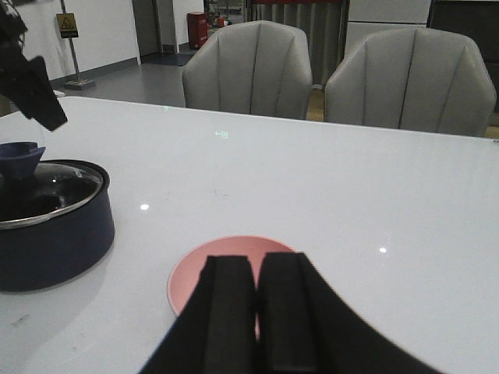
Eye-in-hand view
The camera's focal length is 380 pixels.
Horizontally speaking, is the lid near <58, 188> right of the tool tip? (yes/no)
No
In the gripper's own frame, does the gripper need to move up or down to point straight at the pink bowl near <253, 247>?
Move down.
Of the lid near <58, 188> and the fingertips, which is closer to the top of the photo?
The lid near <58, 188> is closer to the top edge than the fingertips.
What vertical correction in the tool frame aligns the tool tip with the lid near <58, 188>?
Go 9.2 cm down.
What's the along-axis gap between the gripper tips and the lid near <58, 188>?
About 30.1 cm, forward only.
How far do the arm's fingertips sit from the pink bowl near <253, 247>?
About 29.4 cm.
